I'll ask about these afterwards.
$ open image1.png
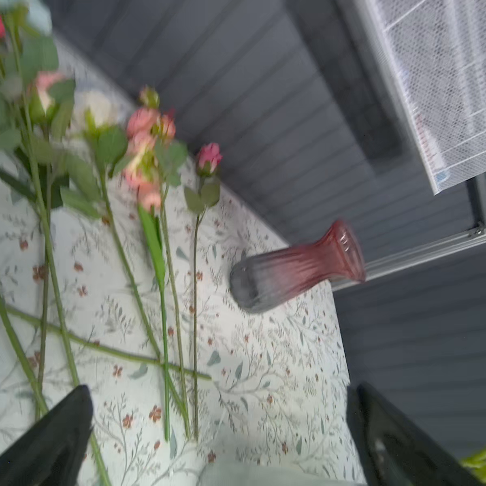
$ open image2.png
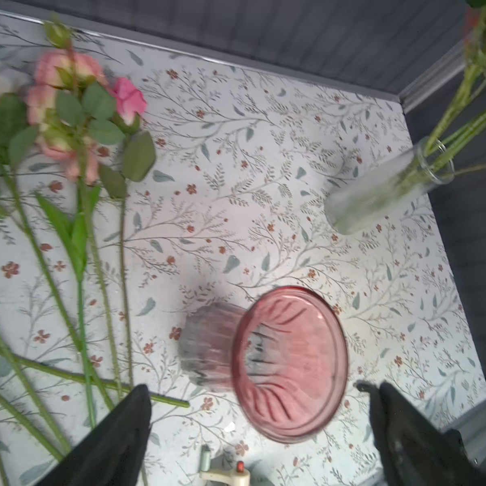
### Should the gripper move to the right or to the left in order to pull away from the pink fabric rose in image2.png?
right

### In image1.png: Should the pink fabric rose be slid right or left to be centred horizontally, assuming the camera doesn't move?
right

